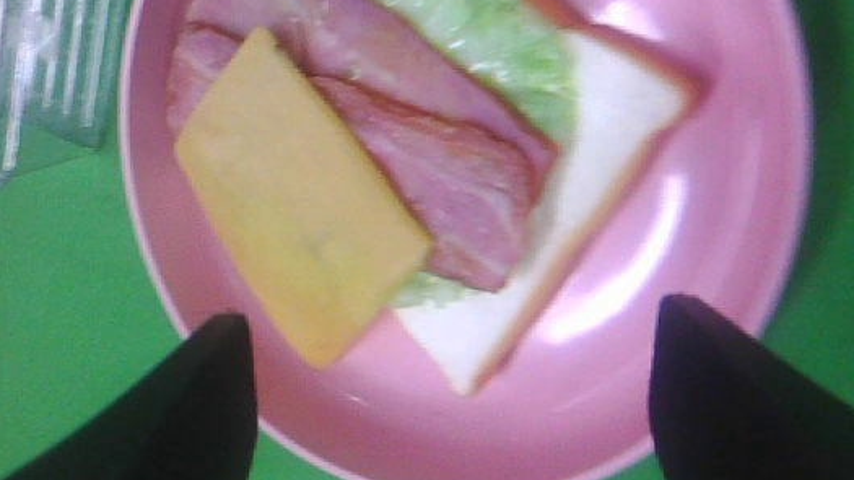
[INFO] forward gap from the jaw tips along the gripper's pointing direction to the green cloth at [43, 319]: 20.5cm.
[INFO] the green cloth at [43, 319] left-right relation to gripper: Left.
